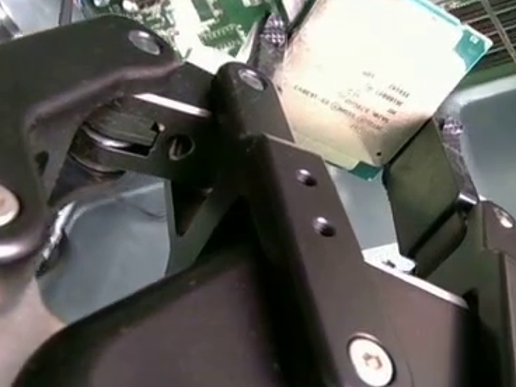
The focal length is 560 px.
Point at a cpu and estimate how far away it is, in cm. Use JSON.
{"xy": [377, 62], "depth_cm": 14.2}
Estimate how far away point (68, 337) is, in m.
0.061
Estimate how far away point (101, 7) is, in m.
0.279
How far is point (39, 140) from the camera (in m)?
0.081
